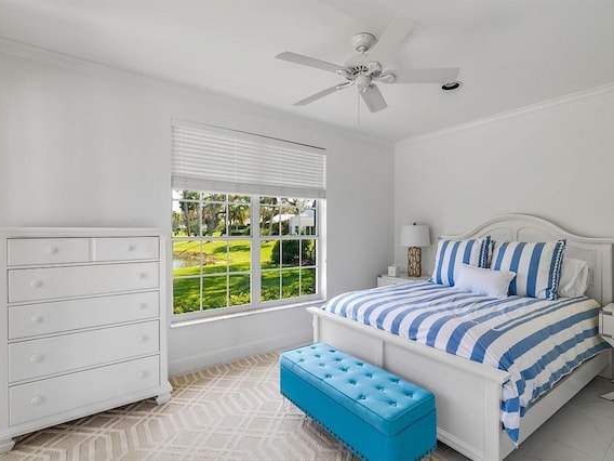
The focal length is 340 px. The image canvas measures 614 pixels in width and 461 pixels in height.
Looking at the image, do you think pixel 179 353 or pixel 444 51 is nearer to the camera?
pixel 444 51

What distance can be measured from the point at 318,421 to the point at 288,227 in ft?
7.52

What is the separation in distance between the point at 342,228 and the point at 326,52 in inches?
87.9

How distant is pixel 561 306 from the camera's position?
8.28 feet

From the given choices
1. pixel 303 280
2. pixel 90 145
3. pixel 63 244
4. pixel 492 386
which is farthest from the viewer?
pixel 303 280

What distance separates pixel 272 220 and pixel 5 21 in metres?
2.55

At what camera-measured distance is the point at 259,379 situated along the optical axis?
9.88 ft

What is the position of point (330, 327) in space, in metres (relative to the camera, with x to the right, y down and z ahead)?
(0.20, 0.81, 2.83)

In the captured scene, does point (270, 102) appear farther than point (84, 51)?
Yes

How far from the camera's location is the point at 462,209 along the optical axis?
4.08 metres

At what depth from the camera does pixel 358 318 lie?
2.57m

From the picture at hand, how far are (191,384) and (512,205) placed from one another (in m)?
3.65

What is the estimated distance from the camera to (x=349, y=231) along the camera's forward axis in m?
4.33

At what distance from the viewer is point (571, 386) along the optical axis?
2.34 m

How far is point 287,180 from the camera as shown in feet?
12.5

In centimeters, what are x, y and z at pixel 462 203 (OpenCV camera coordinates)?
(190, -32, 408)

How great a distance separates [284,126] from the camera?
3.76 meters

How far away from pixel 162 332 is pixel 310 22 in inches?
94.8

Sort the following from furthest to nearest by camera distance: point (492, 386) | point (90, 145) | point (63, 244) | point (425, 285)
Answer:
point (425, 285) → point (90, 145) → point (63, 244) → point (492, 386)

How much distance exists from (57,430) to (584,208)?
181 inches

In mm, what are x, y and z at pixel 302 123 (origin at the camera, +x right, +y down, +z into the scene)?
(-50, -1222, 3890)

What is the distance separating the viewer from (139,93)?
9.55 feet

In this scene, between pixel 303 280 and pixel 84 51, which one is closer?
pixel 84 51
